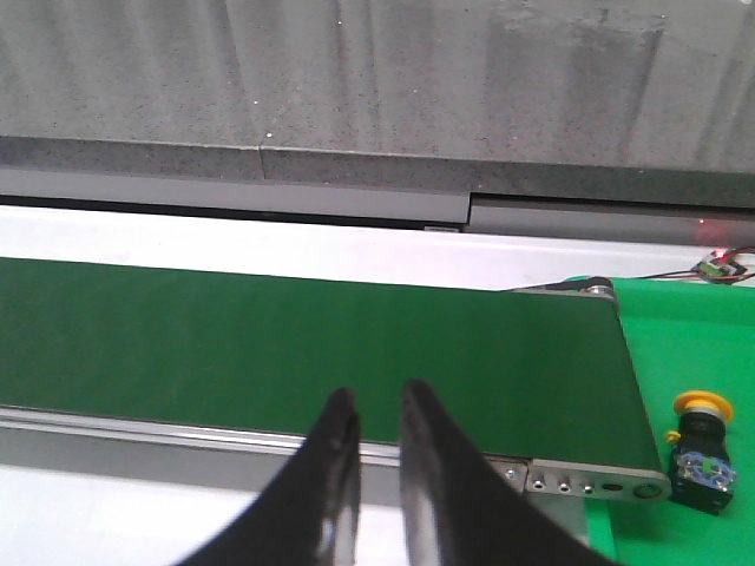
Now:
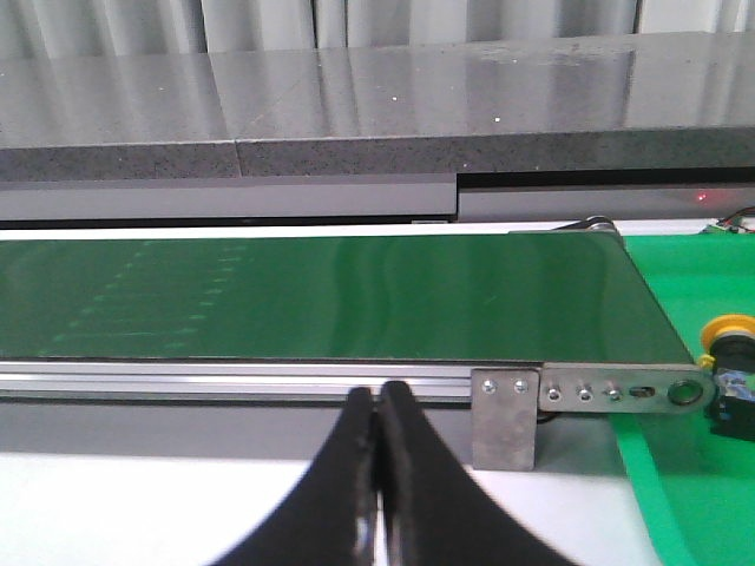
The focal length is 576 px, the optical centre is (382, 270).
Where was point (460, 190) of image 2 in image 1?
[473, 203]
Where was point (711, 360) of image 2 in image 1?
[678, 436]
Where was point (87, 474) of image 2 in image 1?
[147, 500]
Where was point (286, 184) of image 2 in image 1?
[306, 186]
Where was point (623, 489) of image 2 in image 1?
hidden
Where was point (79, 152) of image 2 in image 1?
[107, 146]
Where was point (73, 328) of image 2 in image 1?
[130, 381]
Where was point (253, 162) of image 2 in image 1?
[276, 167]
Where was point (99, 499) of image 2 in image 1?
[159, 526]
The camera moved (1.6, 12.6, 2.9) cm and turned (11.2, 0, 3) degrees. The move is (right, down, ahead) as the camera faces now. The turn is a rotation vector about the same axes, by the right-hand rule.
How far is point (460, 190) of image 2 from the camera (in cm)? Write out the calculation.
Same point in image 1: (473, 203)
Lens distortion: small
Corrected for the turn = (473, 203) rotated by (-11.2, 0, -3) degrees = (472, 311)
Parallax in y = 311 - 190 = 121 px
Pixels from centre = 311 - 270 = 41 px
Depth = (focal length * move down - pixels from centre * move ahead) / parallax = (576 * 12.6 - 41 * 2.9) / 121 = (7257.6 - 118.9) / 121 = 7138.7 / 121 = 59.0 cm
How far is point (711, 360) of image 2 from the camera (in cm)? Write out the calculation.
Same point in image 1: (678, 436)
Lens distortion: small
Corrected for the turn = (678, 436) rotated by (-11.2, 0, -3) degrees = (713, 549)
Parallax in y = 549 - 360 = 189 px
Pixels from centre = 549 - 270 = 279 px
Depth = (focal length * move down - pixels from centre * move ahead) / parallax = (576 * 12.6 - 279 * 2.9) / 189 = (7257.6 - 809.1) / 189 = 6448.5 / 189 = 34.1 cm
